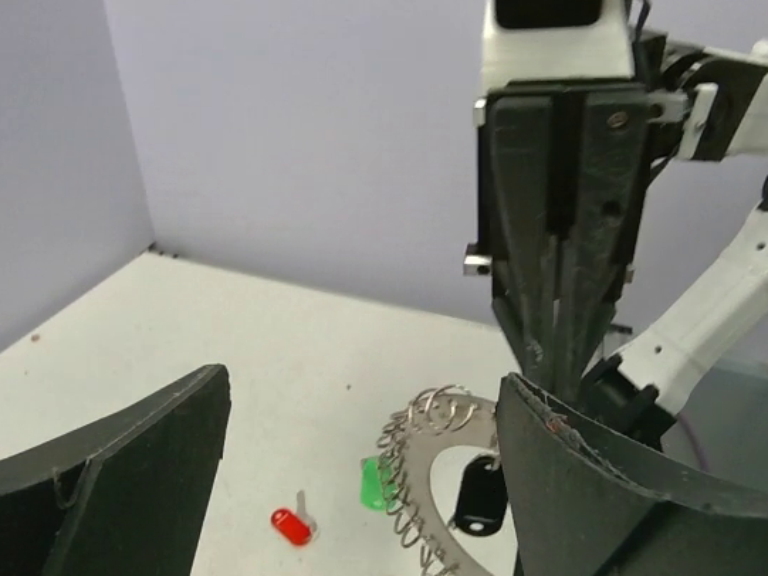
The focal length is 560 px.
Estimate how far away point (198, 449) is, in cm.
12.6
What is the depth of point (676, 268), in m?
0.754
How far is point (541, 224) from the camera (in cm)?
22.4
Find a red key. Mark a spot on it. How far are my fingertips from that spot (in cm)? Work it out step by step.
Where the fingertips would meet: at (360, 381), depth ≈ 14.9 cm
Red key: at (291, 527), depth ≈ 53.9 cm
Ahead = object depth - fingertip depth = 53.9 - 14.9 = 39.0 cm
Right of the fingertips ≈ -7.9 cm
Down from the fingertips ≈ 18.6 cm
Total distance = sqrt(ahead^2 + right^2 + down^2) = sqrt(39.0^2 + (-7.9)^2 + 18.6^2) = 43.9 cm
